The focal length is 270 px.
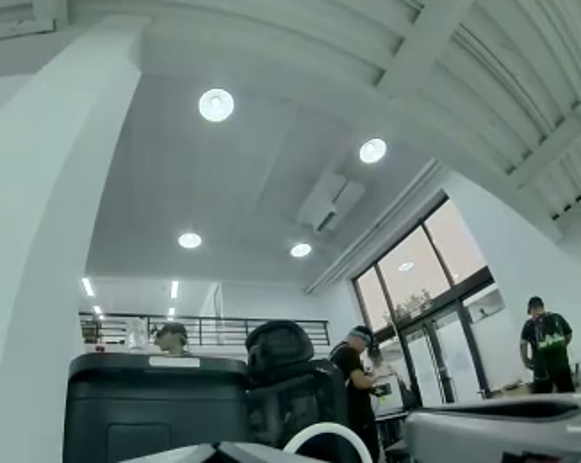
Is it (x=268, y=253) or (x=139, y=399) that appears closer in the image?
(x=139, y=399)

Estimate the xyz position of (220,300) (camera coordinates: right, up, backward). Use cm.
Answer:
(-182.0, -177.8, -681.6)

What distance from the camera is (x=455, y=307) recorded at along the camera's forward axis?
5256mm

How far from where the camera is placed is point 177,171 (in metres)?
5.174

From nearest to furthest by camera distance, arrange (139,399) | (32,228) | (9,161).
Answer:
(32,228), (9,161), (139,399)

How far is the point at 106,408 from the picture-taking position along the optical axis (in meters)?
0.413

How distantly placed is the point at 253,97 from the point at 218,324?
502.2cm

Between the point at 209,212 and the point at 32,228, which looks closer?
the point at 32,228

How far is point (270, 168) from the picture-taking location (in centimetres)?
570.6

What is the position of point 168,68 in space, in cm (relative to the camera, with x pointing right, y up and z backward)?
(-53.8, 85.2, -124.0)

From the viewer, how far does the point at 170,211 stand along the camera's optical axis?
567.8cm

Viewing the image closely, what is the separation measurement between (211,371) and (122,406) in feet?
0.795

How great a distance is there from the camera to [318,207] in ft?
20.583

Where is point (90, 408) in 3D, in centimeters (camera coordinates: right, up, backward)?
(-43.8, -38.4, -39.6)

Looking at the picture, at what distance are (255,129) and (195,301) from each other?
4.494 metres

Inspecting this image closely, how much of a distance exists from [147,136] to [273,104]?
2278 millimetres

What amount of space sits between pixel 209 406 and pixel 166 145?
511.0cm

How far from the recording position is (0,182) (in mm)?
256

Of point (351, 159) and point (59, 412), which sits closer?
point (59, 412)

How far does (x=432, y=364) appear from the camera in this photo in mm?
5224

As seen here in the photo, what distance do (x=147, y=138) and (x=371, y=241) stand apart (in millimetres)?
5444

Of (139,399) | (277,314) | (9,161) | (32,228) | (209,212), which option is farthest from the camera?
(277,314)

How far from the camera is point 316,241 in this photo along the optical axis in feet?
24.085
